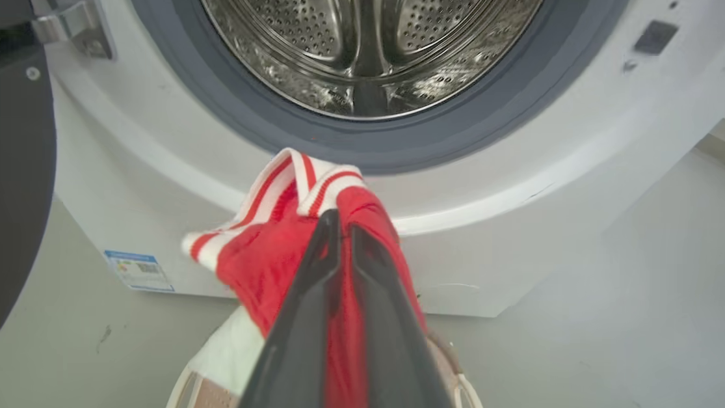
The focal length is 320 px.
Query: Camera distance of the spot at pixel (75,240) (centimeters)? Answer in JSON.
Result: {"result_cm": 54.9}
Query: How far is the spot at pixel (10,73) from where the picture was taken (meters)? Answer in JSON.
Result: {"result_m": 0.174}
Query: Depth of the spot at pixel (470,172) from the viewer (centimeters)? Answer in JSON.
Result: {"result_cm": 33.3}
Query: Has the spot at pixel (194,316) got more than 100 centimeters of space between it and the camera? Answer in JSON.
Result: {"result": false}
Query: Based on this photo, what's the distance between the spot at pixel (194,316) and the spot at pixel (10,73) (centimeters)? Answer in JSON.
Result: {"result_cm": 42.7}
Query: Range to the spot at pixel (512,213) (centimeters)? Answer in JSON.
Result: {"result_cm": 34.8}
